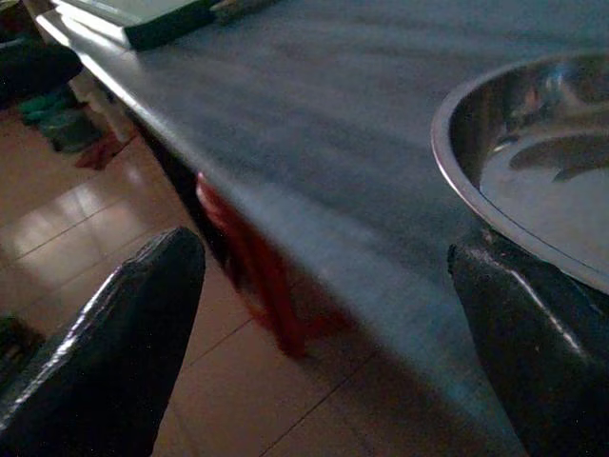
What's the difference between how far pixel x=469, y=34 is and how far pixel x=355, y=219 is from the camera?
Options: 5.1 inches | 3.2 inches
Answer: 3.2 inches
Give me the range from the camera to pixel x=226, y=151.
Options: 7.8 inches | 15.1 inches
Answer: 7.8 inches
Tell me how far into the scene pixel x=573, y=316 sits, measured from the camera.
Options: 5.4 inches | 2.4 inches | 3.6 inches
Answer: 2.4 inches
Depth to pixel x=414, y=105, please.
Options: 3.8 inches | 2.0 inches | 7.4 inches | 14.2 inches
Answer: 7.4 inches
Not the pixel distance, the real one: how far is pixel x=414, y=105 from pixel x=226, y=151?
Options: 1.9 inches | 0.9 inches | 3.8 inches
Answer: 3.8 inches
